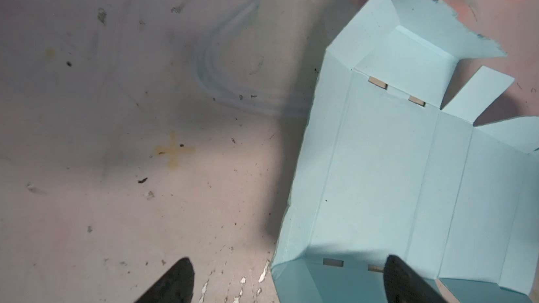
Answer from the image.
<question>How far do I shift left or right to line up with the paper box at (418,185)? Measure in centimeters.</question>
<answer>12.7 cm right.</answer>
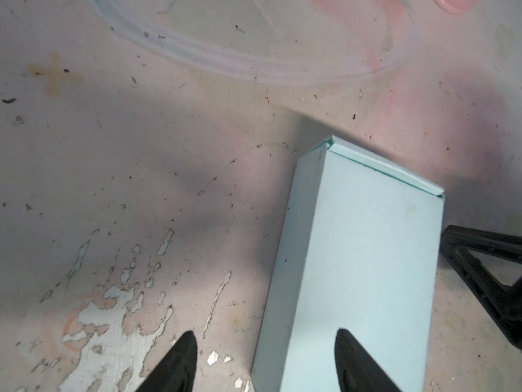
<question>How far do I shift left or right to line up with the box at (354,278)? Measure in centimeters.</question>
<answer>5.6 cm right.</answer>
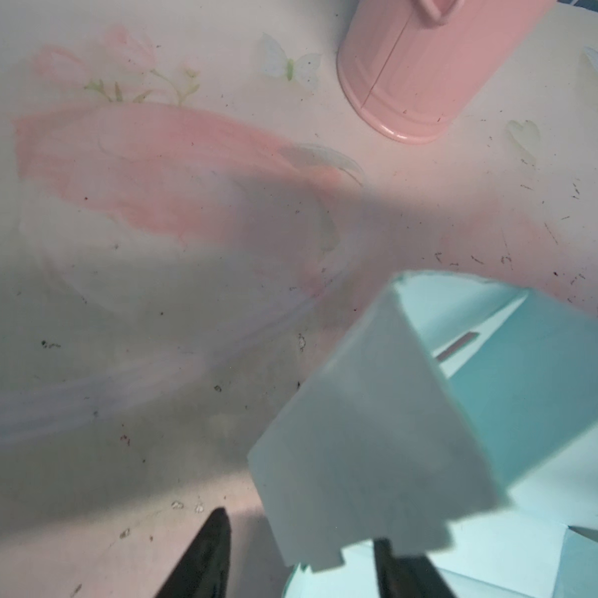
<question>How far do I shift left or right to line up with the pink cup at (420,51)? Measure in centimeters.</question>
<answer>6.8 cm right.</answer>
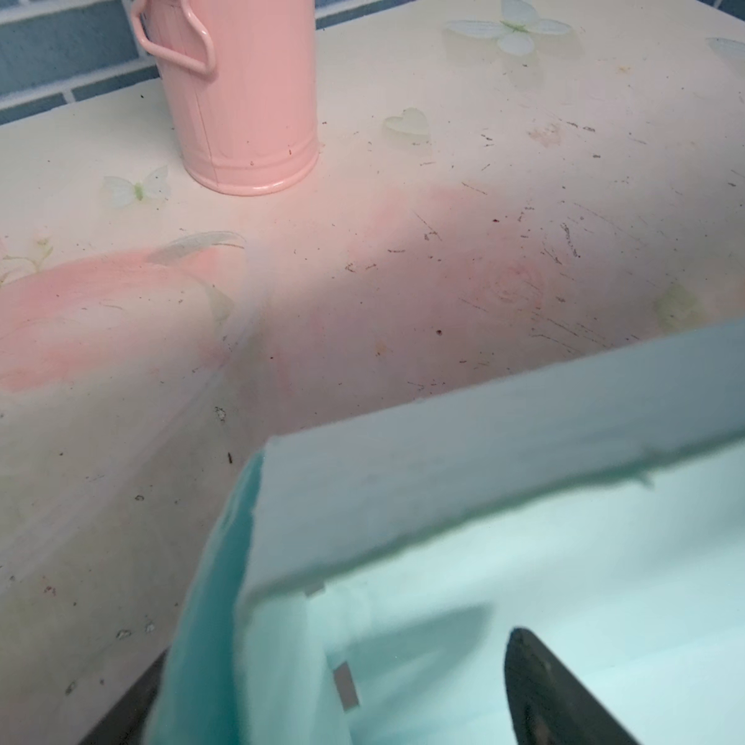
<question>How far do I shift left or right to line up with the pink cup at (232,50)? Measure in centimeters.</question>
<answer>5.6 cm left.</answer>
